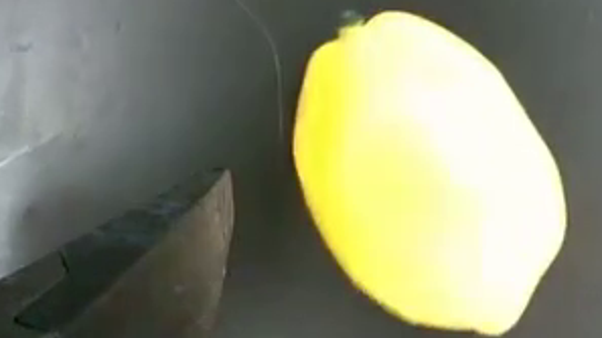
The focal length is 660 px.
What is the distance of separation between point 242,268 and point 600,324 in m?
0.096

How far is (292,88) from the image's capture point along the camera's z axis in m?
0.162

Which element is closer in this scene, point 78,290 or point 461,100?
point 78,290

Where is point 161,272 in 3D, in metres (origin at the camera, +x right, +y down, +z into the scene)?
(-0.016, 0.012, 0.084)

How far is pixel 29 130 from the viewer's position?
0.156 m

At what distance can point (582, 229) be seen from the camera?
173 mm

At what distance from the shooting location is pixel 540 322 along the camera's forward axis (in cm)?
17.2

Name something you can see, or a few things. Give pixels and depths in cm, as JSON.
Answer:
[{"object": "yellow lemon", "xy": [426, 201], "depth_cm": 12.5}]

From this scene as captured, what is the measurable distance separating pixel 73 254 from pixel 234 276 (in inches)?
3.32

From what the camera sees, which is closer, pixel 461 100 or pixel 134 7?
pixel 461 100

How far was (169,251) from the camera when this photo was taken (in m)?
0.086

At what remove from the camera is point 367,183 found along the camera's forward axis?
0.129 metres

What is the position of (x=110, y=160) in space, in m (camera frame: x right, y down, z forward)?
(-0.043, -0.002, 0.158)

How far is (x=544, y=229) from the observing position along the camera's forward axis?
0.128m

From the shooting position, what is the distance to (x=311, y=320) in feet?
0.541

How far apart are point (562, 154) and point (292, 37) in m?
0.078

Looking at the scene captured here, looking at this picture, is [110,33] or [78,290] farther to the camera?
[110,33]

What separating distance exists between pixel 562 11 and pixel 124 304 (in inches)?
5.58
